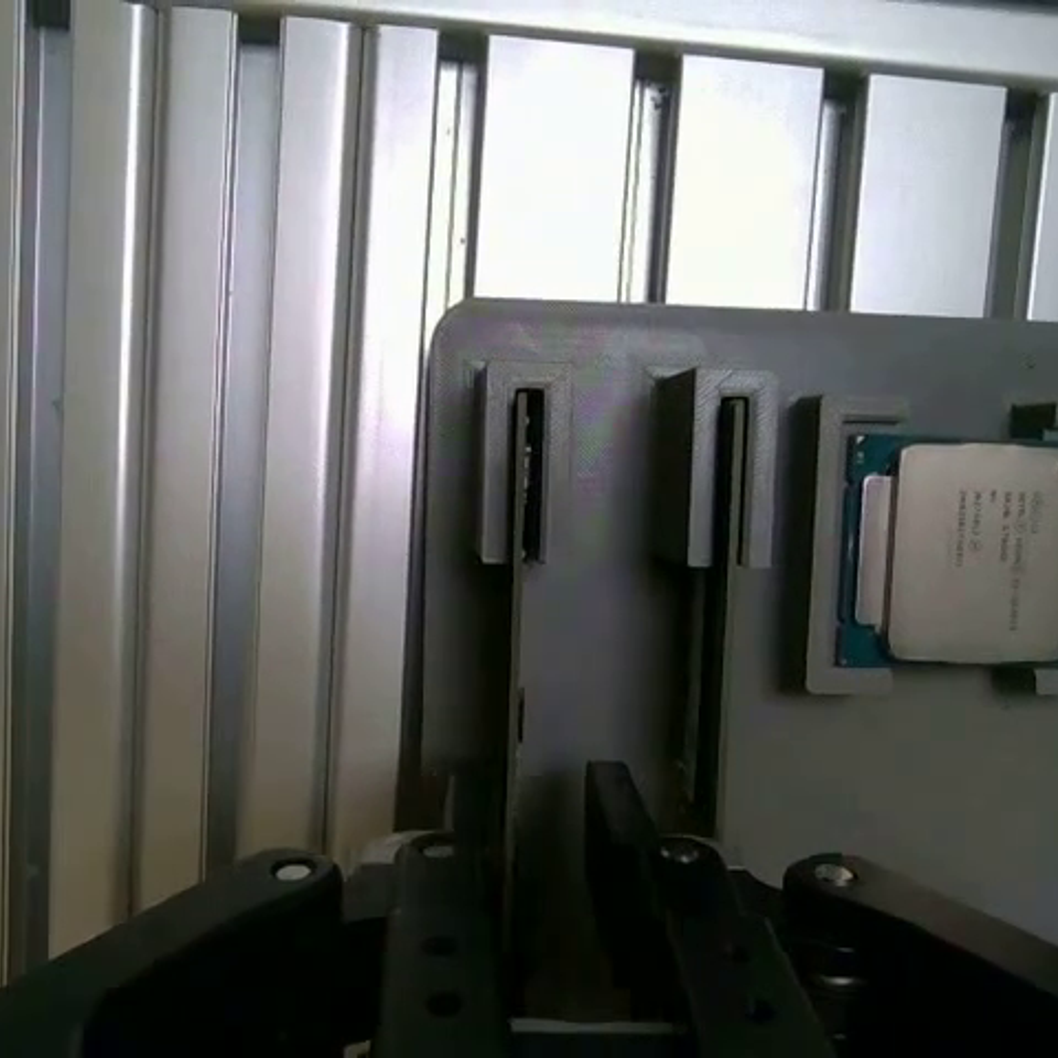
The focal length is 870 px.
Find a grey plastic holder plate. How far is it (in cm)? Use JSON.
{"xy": [1017, 799], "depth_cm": 18.4}
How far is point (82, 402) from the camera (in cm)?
17.5
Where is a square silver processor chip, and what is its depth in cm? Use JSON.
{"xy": [984, 578], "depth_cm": 16.6}
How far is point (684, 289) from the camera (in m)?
0.180
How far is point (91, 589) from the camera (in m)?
0.177
